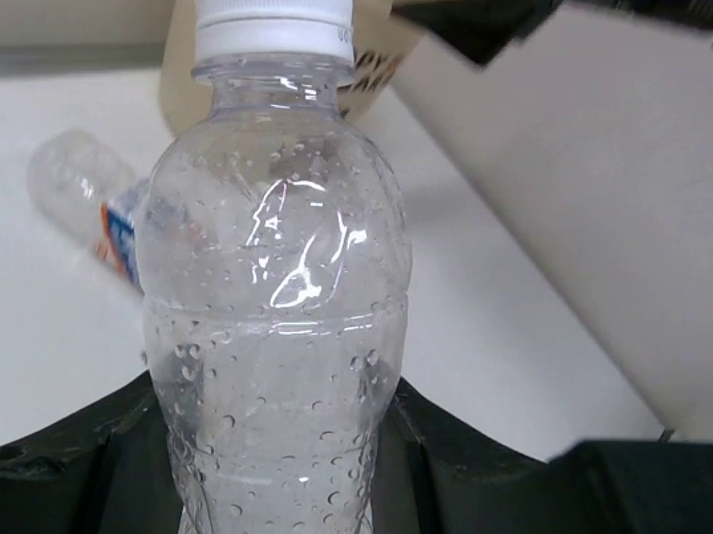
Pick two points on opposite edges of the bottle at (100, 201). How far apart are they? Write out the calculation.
Actual size ≈ 7.4 cm
Opposite edges: (73, 236), (129, 166)
Apparent size = √((129 - 73)² + (236 - 166)²) = 90 px
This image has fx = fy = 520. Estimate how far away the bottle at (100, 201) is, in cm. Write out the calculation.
Distance from the camera = focal length × actual size / apparent size = 520 × 7.4 / 90 = 42.8 cm
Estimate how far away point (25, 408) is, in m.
0.356
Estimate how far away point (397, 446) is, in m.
0.094
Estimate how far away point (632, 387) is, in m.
0.709
